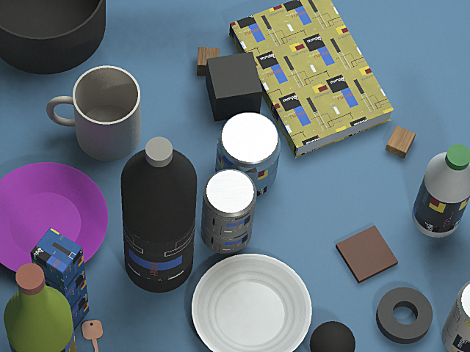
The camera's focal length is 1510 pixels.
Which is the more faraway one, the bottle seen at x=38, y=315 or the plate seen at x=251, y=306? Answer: the plate
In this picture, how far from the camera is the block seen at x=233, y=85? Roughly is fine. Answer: approx. 199 centimeters
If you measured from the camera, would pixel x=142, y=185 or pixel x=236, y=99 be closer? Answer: pixel x=142, y=185
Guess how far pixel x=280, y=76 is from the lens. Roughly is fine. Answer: approx. 204 centimeters
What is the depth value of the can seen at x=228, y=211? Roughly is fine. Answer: approx. 184 centimeters
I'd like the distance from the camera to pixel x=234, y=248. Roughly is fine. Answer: approx. 193 centimeters
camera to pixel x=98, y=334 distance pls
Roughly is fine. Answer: approx. 189 centimeters
